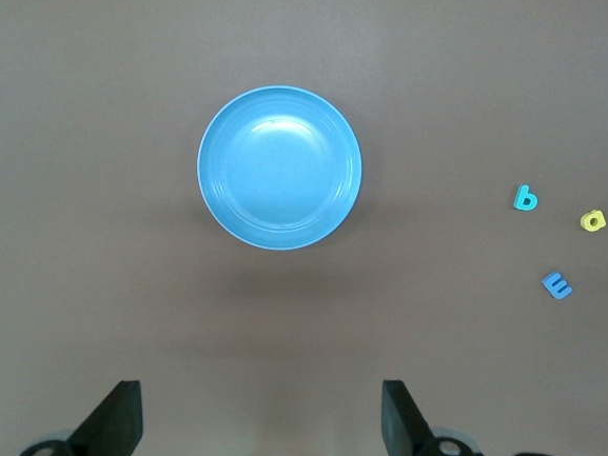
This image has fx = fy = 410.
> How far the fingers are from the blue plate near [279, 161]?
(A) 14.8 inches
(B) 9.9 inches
(A)
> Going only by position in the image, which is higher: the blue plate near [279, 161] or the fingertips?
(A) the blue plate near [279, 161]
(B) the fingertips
(A)
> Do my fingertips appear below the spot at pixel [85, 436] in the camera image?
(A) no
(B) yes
(A)
